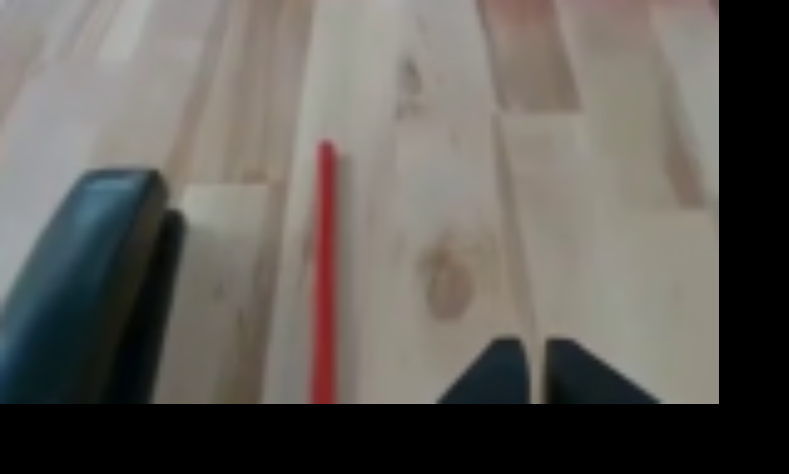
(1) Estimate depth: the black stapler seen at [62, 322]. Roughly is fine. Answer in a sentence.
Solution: Its depth is about 23 cm.
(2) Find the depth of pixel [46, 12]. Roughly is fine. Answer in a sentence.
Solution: I'd estimate 43 cm.
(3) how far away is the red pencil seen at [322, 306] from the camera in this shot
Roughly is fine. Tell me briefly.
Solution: Approximately 28 cm.
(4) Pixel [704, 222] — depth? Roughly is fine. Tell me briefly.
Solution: Around 29 cm.
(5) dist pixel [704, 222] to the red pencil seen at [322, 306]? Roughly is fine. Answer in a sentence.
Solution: I get 16 cm.
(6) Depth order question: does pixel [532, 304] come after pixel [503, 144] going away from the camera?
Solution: No.
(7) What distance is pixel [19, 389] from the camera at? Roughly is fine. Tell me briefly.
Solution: 21 cm from the camera.
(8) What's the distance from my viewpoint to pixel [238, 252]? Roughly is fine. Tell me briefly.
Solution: Depth: 30 cm.
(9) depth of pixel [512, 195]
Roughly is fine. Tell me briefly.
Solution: 31 cm or so.
